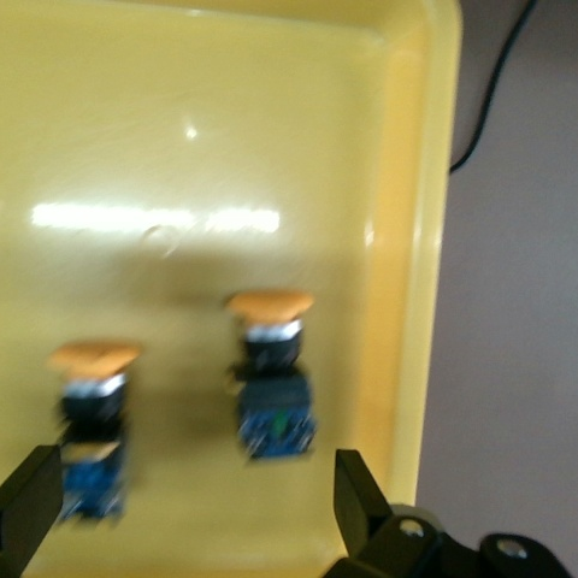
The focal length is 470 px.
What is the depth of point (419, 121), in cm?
21.4
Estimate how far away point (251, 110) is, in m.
0.230
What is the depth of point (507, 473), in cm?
26.7
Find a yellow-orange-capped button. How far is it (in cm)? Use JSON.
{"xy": [269, 306], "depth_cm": 21.6}
